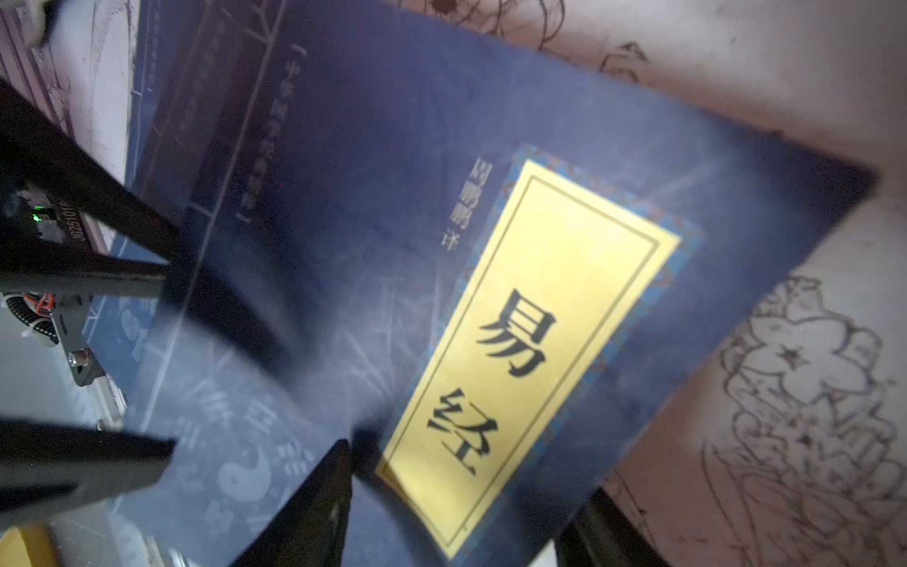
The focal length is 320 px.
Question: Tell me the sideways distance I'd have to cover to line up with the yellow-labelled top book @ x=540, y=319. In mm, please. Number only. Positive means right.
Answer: +21

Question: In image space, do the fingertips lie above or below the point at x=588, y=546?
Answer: above

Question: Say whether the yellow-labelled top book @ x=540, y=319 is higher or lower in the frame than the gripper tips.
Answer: higher

